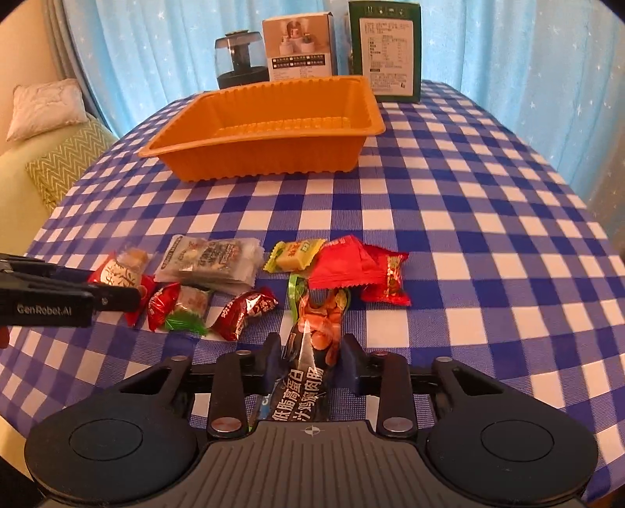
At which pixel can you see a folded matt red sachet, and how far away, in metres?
(344, 266), 0.180 metres

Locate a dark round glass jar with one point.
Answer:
(240, 58)

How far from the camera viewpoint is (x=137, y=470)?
0.037 m

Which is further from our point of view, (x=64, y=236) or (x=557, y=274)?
(x=64, y=236)

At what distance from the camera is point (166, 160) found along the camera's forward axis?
29.4 cm

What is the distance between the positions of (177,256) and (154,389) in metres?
0.165

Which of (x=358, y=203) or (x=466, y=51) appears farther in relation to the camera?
(x=466, y=51)

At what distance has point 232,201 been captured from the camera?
295mm

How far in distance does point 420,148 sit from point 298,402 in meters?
0.343

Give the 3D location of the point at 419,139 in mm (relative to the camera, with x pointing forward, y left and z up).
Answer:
(358, -149, 181)

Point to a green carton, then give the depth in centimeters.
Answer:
(386, 47), 38.5 centimeters

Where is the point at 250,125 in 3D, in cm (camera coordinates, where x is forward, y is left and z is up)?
(42.5, 9.9, 23.5)

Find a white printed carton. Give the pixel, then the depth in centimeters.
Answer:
(298,45), 45.8 centimeters

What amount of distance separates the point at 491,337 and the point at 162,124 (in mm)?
700

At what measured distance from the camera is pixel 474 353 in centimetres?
16.3

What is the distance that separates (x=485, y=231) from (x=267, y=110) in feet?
1.190

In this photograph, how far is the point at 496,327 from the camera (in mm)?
172

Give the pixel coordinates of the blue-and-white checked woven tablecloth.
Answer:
(449, 218)

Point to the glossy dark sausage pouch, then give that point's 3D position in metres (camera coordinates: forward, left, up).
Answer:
(312, 351), at (0.132, 0.000, -0.038)

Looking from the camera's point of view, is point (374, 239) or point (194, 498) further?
point (374, 239)

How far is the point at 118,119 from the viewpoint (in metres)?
1.095

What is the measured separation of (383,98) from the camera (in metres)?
0.464

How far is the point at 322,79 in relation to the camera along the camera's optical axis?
0.373 m
